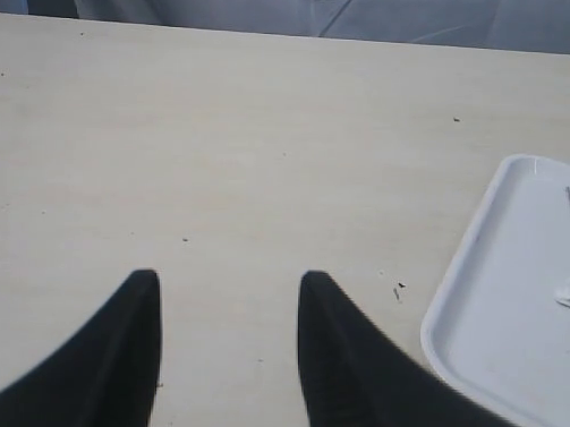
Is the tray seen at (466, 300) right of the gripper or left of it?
right
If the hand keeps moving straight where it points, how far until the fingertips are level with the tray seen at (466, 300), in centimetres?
17.0
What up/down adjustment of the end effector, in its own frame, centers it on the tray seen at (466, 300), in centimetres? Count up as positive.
-11.5
